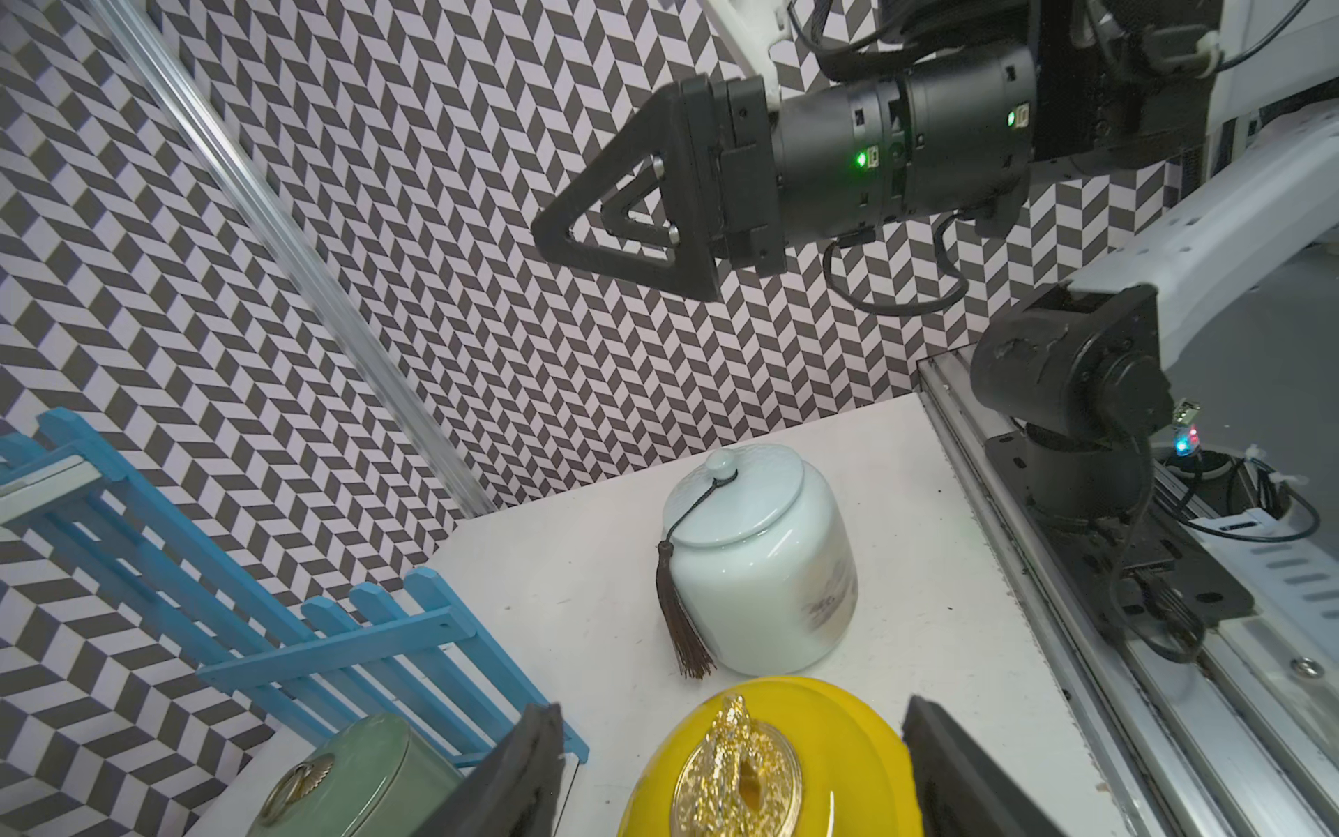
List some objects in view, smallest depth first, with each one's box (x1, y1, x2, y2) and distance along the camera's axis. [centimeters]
1. green jar: [248, 714, 463, 837], 24.0 cm
2. white ceramic jar: [663, 444, 858, 676], 26.8 cm
3. blue wooden fence: [0, 408, 548, 767], 33.6 cm

